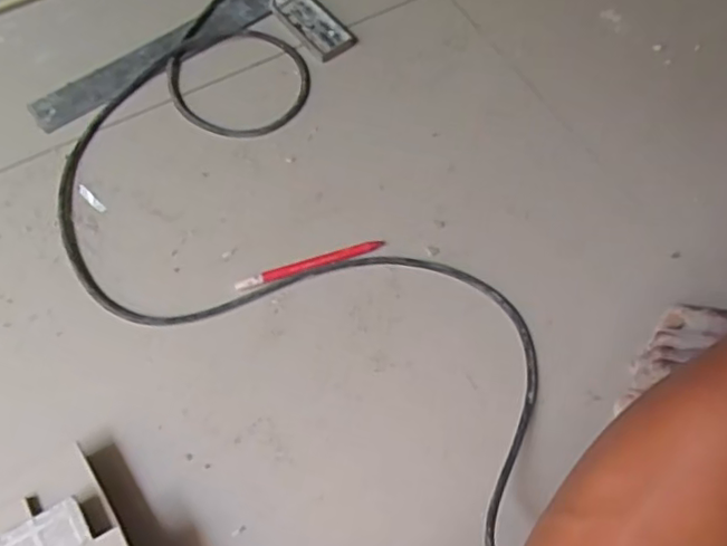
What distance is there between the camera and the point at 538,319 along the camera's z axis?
58.1 cm

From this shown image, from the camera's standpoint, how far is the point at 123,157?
0.61 meters

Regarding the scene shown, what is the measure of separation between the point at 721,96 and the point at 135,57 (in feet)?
1.94

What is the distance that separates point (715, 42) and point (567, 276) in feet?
1.14

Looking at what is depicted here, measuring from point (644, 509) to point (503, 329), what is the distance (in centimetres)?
28.2

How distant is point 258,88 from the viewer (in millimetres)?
651

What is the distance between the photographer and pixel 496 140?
0.66m

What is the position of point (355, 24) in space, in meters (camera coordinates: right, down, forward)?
(-0.008, -0.258, 0.701)

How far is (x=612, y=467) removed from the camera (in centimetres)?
30.8

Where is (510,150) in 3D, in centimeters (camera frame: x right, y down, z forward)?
(13.8, -11.6, 65.0)

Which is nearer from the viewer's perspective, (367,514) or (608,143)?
(367,514)

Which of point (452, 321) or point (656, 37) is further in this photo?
point (656, 37)

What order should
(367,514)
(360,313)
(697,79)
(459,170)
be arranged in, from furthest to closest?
(697,79) > (459,170) > (360,313) > (367,514)

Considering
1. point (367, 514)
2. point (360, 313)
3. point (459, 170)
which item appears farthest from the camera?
point (459, 170)

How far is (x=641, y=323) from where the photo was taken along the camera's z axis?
0.59 meters

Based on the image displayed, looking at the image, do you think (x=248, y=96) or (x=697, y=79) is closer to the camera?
(x=248, y=96)

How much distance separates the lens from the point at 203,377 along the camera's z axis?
0.53 metres

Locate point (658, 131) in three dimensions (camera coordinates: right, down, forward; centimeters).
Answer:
(28.7, -13.9, 68.4)

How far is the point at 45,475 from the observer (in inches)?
18.74

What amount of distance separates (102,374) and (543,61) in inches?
20.20

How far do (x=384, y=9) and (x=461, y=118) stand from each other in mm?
157

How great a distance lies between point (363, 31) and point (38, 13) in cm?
32.9

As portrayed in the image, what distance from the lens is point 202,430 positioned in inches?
20.35
